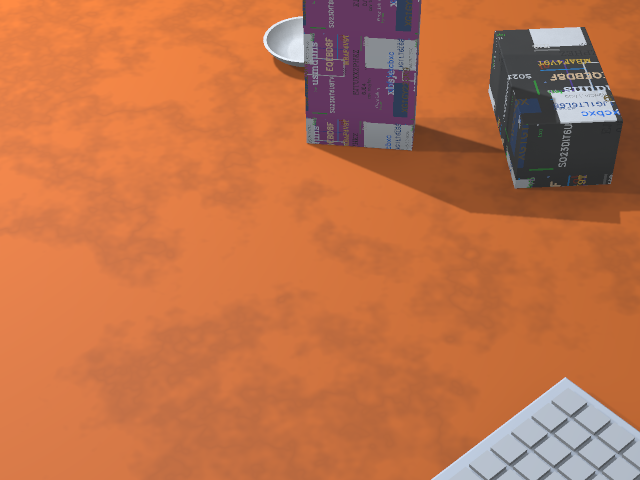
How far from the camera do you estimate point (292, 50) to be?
1078 millimetres

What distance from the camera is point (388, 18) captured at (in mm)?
888

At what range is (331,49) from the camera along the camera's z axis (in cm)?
91.4

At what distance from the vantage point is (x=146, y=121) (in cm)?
100.7

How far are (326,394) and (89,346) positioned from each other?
0.562 feet

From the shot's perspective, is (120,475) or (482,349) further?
(482,349)

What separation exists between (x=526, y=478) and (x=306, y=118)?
1.246 feet

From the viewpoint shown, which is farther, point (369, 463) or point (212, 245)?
point (212, 245)

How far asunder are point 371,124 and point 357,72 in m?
0.05

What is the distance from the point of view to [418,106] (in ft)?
3.34

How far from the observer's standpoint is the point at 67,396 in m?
0.78

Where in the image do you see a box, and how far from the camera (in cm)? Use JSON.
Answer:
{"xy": [553, 108], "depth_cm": 90.3}

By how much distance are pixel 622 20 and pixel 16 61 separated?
0.57 m

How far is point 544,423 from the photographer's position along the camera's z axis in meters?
0.73

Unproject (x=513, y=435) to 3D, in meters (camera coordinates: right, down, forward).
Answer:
(0.121, 0.123, 0.731)

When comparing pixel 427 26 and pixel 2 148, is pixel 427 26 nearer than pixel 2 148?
No

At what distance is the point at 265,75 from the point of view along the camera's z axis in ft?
3.46

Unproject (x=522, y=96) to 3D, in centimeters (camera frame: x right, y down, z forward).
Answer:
(15.9, -11.3, 91.6)
